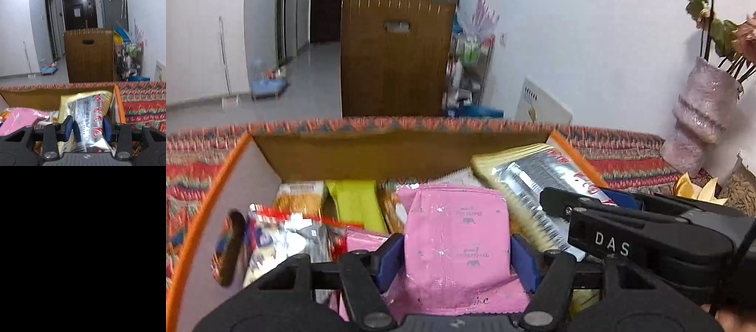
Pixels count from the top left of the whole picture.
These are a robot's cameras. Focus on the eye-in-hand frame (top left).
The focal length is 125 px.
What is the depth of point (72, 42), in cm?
91.2
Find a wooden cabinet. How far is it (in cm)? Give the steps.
Location: (89, 55)
Opposite edges: (65, 56), (113, 54)
Apparent span = sqrt((113 - 65)^2 + (56 - 54)^2) = 48 px
Actual span ≈ 37.4 cm
Distance from the camera = focal length * actual span / apparent span = 125 * 37.4 / 48 = 97.4 cm
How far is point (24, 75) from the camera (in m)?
2.675
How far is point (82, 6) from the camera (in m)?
3.648
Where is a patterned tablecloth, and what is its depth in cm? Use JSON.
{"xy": [162, 102], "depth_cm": 28.3}
